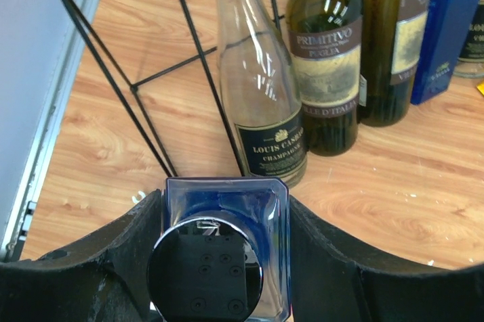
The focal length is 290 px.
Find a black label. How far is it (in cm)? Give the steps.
Location: (274, 143)
Opposite edges: (245, 153), (304, 141)
Size in pixels = √((304 - 245)² + (153 - 141)²) = 60 px
Real size ≈ 6.8 cm
Distance from the camera = focal length · real size / size in pixels = 290 · 6.8 / 60 = 32.9 cm
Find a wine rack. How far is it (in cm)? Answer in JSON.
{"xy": [133, 88], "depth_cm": 41.2}
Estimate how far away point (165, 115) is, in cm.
41.8
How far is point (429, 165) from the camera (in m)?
0.44
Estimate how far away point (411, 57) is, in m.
0.33
